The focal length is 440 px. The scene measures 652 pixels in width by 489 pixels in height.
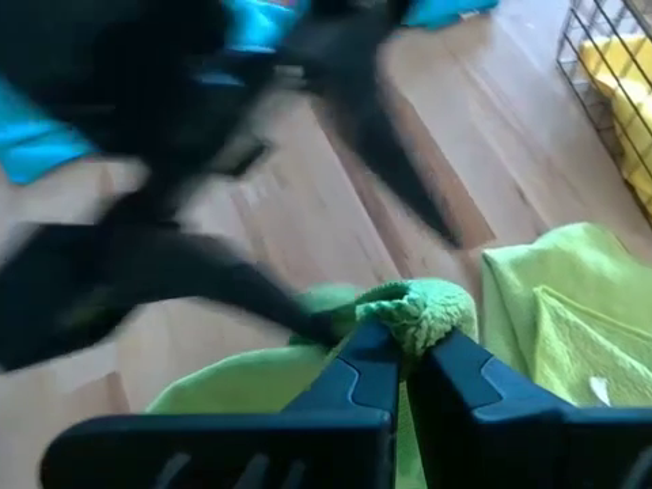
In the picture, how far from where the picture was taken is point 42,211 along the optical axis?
395 millimetres

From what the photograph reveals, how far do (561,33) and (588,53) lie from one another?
0.059m

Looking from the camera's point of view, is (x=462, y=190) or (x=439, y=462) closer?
(x=439, y=462)

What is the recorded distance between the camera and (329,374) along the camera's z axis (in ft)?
0.227

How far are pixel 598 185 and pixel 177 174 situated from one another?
1.203ft

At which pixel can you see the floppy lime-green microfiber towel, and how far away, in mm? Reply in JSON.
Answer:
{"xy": [416, 311], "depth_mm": 85}

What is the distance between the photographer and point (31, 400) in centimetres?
33.1

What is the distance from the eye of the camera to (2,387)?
1.104ft

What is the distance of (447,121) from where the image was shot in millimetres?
408

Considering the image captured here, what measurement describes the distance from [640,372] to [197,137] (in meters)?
0.326

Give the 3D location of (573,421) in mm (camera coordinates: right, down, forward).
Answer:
(20, 15, 35)

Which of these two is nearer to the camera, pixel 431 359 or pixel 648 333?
pixel 431 359

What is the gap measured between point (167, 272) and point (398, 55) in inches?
15.21

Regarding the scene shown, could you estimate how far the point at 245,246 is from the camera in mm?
369

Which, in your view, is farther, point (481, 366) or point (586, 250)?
point (586, 250)

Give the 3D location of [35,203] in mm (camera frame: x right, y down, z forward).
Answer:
(-250, -36, 399)

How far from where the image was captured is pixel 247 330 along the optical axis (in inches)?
13.40

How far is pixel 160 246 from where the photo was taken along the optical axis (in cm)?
13.9
